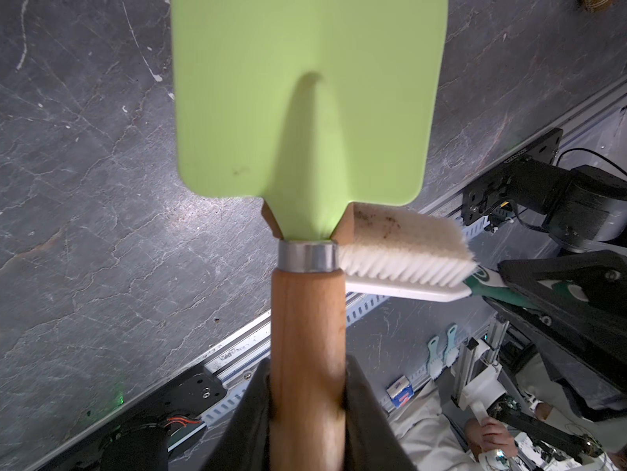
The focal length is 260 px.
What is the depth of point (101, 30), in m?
0.15
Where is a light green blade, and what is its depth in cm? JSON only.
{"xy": [307, 81], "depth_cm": 6.9}
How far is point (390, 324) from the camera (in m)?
0.47
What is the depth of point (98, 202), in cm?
18.6
